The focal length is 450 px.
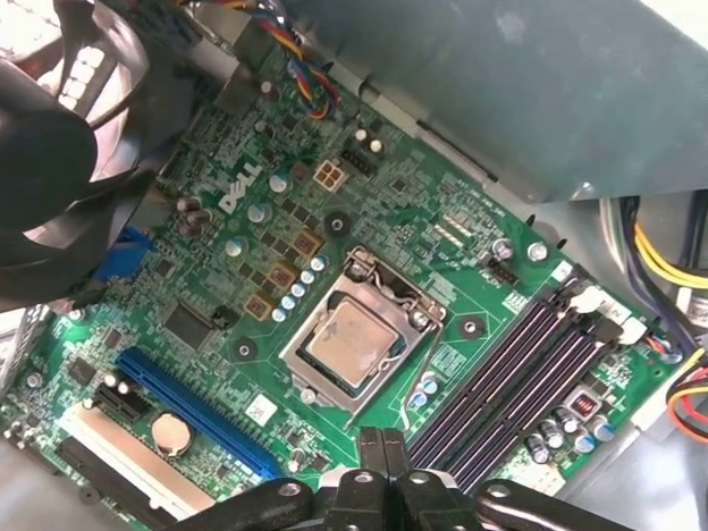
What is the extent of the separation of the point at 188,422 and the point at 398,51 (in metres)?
0.186

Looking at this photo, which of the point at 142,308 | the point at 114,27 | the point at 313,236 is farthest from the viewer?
the point at 142,308

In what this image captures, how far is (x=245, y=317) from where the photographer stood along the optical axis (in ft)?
0.692

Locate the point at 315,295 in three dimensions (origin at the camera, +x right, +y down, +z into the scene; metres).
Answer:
(-0.017, 0.014, 0.204)

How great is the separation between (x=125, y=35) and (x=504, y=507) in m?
0.151

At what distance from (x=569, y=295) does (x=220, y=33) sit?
0.171m

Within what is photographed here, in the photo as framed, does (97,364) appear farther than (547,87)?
Yes

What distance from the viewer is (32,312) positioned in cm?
20.3

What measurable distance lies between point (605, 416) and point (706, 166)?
0.156 meters

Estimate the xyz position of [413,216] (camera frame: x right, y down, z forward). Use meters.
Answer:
(0.026, -0.021, 0.197)

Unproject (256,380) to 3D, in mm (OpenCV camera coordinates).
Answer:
(-46, 55, 213)

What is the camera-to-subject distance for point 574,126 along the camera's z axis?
0.096m

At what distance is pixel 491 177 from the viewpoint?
0.197 m

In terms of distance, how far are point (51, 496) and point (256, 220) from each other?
19.0 centimetres

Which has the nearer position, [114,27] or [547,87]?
[547,87]

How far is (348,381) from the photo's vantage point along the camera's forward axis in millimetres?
203

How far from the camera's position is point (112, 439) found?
21.3 centimetres

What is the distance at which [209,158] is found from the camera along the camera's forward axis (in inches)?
8.03

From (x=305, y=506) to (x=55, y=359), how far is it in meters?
0.191

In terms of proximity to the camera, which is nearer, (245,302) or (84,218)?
(84,218)

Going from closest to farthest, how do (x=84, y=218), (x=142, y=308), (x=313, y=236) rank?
(x=84, y=218), (x=313, y=236), (x=142, y=308)

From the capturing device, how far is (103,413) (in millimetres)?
223

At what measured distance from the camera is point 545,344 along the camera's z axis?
191mm
